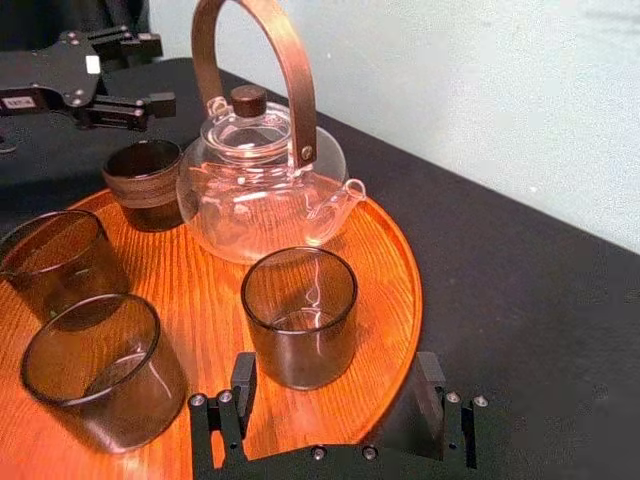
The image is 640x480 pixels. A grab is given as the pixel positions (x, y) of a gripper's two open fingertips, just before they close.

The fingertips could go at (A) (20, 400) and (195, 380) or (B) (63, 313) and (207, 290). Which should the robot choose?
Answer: A

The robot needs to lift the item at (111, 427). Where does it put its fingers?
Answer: [[27, 431], [183, 327]]

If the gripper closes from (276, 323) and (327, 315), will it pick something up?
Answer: No

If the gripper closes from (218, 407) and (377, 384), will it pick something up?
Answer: No

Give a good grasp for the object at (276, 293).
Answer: [[229, 327], [372, 312]]

